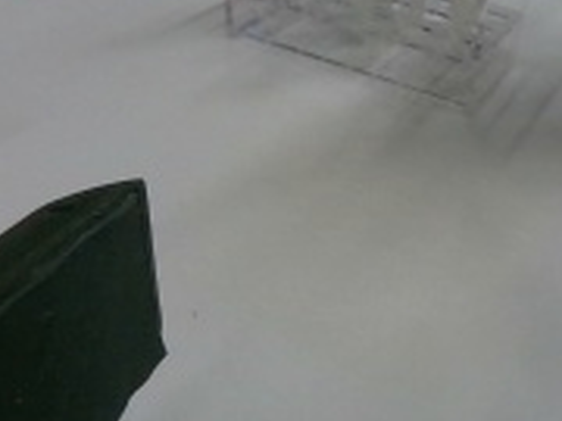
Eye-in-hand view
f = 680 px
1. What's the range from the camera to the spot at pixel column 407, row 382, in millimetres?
219 mm
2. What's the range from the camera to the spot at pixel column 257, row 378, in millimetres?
222 mm
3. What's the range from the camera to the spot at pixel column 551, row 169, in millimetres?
309 mm
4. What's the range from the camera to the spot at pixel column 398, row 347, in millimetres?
229 mm
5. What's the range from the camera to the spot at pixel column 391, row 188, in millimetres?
297 mm
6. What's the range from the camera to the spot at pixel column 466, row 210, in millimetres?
285 mm
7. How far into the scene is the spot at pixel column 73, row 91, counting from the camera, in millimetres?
355 mm
